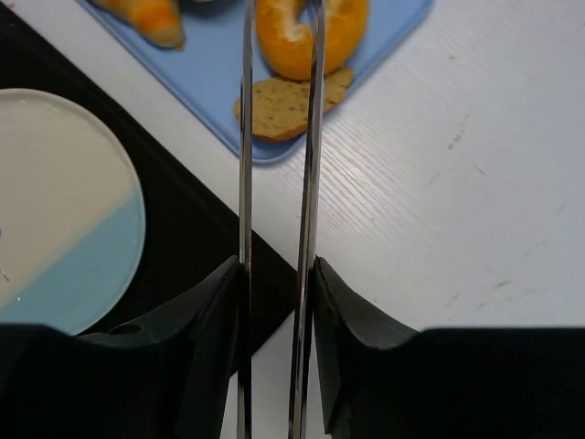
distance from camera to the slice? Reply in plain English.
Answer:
Relative to the camera, the slice sits at a depth of 27.3cm.
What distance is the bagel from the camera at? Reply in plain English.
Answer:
The z-distance from the camera to the bagel is 25.9cm.
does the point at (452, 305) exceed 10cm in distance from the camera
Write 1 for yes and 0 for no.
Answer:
1
